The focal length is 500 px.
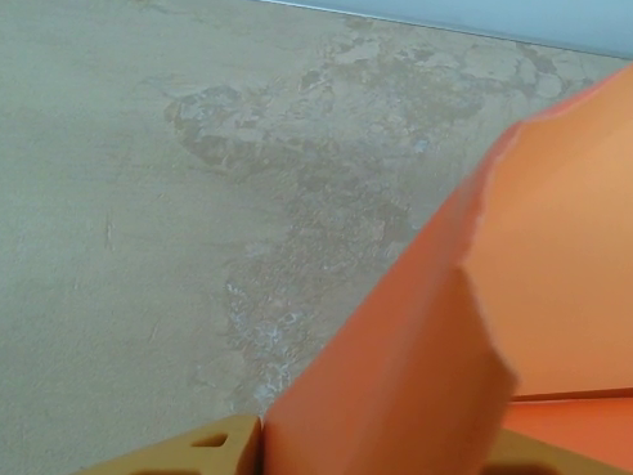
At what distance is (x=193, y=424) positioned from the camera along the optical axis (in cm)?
22.7

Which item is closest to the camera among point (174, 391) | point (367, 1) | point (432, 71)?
point (174, 391)

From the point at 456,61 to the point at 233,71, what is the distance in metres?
0.199

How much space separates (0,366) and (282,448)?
20.1cm

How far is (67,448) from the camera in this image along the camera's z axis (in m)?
0.211

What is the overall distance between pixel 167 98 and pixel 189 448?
305 mm

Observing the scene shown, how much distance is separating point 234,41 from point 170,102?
86 mm

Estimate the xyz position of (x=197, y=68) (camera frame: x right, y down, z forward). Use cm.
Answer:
(-8.5, -12.1, 36.5)

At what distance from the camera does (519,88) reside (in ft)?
1.433

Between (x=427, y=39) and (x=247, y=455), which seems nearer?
(x=247, y=455)

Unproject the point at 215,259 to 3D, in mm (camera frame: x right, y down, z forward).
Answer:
(-55, 12, 278)

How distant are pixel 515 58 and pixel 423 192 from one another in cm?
21.6

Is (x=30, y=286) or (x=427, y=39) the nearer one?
(x=30, y=286)

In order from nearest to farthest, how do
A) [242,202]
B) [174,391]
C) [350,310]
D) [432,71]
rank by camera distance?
1. [174,391]
2. [350,310]
3. [242,202]
4. [432,71]

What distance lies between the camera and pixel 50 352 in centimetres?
23.2

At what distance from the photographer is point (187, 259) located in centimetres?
27.4

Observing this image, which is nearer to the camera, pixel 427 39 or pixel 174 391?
pixel 174 391

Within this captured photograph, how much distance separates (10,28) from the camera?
0.349 metres

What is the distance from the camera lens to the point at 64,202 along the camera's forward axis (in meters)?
0.280

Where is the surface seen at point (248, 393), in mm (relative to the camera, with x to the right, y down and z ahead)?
(-32, 75, 240)

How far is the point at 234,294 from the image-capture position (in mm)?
268

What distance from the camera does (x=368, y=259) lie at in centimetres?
29.9

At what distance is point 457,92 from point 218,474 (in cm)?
40.0
